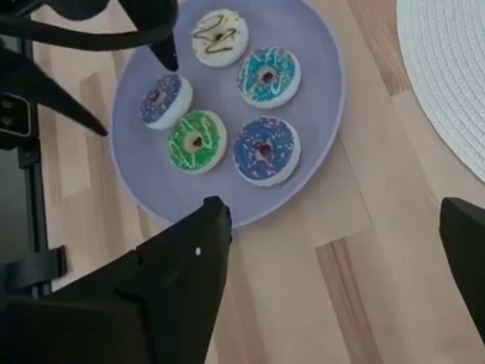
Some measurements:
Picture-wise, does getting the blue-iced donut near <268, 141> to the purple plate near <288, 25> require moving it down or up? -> up
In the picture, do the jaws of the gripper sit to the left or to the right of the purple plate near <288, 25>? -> right
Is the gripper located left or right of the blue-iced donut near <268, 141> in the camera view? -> right
